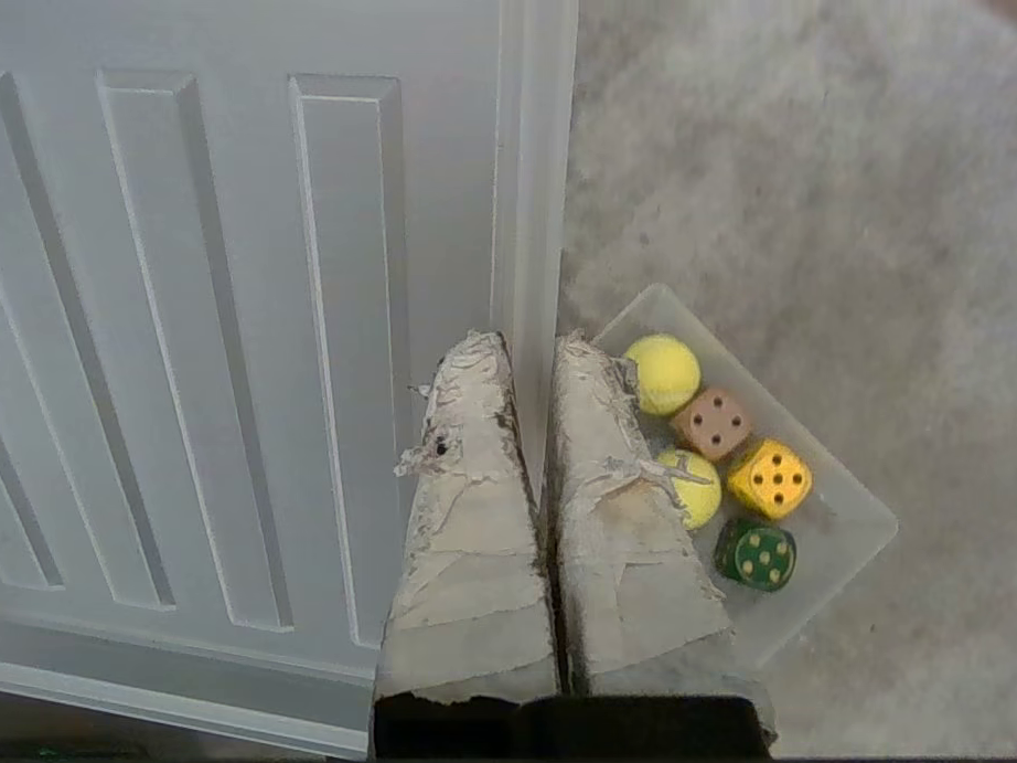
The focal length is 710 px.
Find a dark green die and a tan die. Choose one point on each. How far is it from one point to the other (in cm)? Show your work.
Dark green die: pixel (756, 553), depth: about 56.1 cm
Tan die: pixel (710, 424), depth: about 57.4 cm
Offset across the image: about 10.7 cm
Depth offset = 57.4 - 56.1 = 1.3 cm
Distance = sqrt(offset across the image^2 + depth offset^2) = sqrt(10.7^2 + 1.3^2) = 10.8 cm
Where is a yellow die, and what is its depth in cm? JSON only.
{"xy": [770, 478], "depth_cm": 56.6}
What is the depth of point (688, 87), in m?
0.659
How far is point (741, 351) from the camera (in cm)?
62.8
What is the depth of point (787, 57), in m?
0.656
